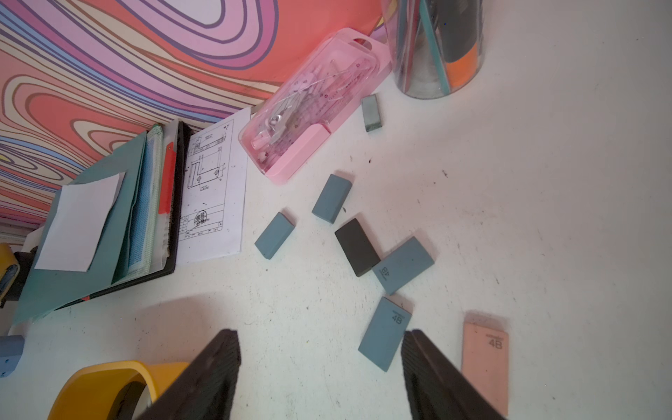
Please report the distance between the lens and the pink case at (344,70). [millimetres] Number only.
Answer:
290
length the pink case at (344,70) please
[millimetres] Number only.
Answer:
206
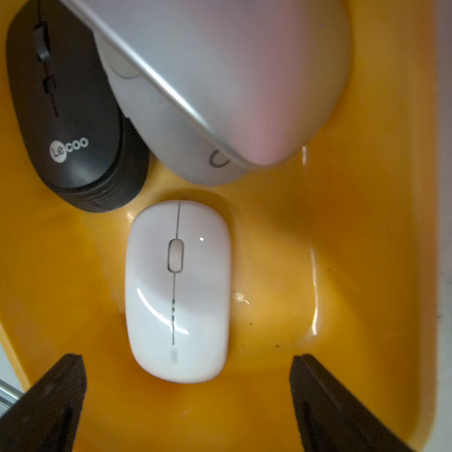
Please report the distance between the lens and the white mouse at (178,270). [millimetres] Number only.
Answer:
136
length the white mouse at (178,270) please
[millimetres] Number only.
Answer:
99
